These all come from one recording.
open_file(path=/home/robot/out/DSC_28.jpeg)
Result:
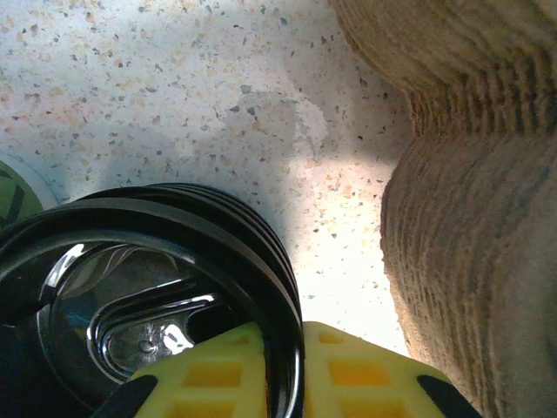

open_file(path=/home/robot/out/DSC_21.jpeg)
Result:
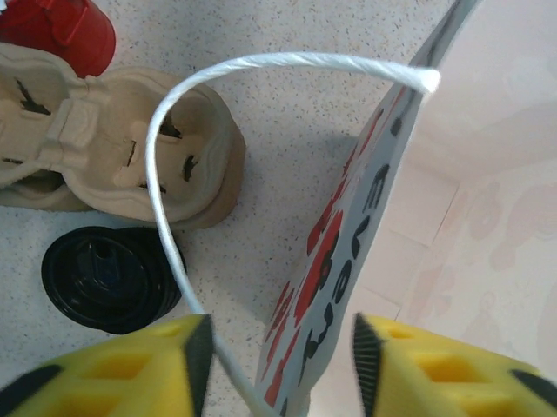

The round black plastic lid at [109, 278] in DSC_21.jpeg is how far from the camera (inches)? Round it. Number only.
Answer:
12
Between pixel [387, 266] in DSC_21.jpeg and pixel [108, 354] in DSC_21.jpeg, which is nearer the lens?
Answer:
pixel [108, 354] in DSC_21.jpeg
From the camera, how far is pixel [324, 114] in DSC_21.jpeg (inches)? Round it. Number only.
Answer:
13
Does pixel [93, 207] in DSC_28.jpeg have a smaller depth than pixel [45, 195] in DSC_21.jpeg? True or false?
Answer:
true
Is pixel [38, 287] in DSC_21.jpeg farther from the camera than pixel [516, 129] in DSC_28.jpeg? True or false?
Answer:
true
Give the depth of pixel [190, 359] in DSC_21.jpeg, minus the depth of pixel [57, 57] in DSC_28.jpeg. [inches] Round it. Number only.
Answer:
-2
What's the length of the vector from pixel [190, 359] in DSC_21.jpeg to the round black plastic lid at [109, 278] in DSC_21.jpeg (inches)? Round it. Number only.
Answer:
10
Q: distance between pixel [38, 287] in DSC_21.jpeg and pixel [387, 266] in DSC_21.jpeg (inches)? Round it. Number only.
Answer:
14
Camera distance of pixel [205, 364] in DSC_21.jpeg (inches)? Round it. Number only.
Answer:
4
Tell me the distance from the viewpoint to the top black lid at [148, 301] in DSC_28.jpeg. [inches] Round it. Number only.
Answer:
4
